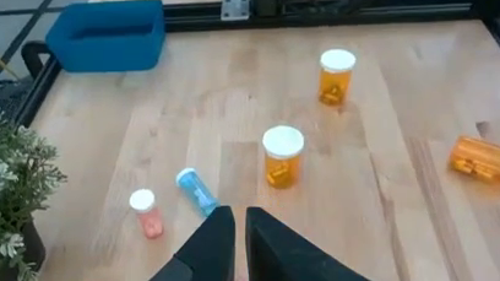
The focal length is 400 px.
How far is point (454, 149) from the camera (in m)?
0.459
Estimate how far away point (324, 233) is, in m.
0.431
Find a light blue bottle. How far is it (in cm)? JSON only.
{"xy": [202, 196], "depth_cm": 46.0}
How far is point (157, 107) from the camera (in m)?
0.602
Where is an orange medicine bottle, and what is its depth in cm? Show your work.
Pixel: (485, 160)
Edge pixels: (480, 180), (494, 145)
Apparent size = √((494 - 480)² + (180 - 145)²) = 38 px
True size ≈ 4.2 cm
Depth = focal length · true size / apparent size = 400 · 4.2 / 38 = 44.2 cm
